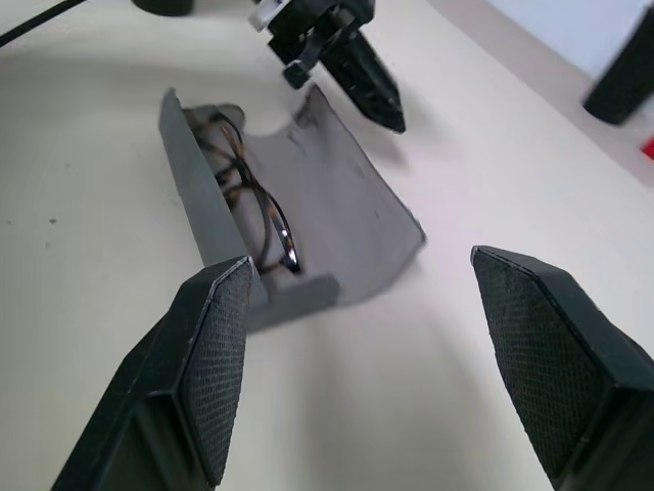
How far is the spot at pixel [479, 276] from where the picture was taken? I'd estimate 102 mm.
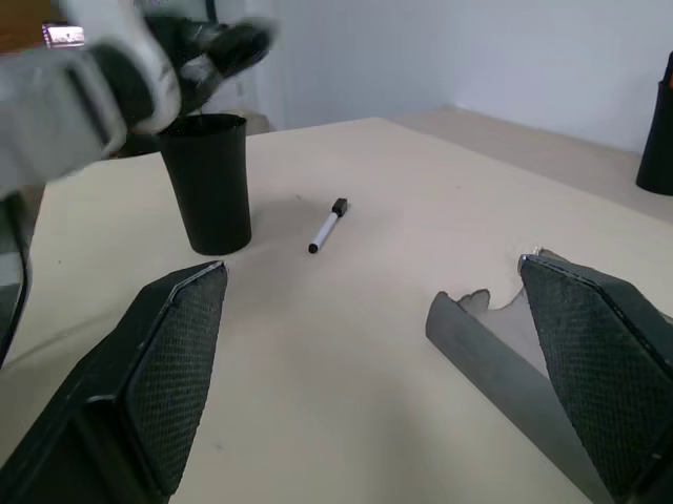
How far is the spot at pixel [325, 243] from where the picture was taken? I'd estimate 403 mm.
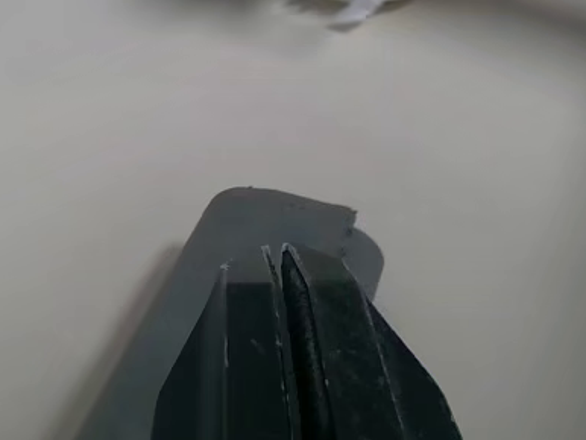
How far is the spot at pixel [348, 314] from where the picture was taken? I'd estimate 72 mm.
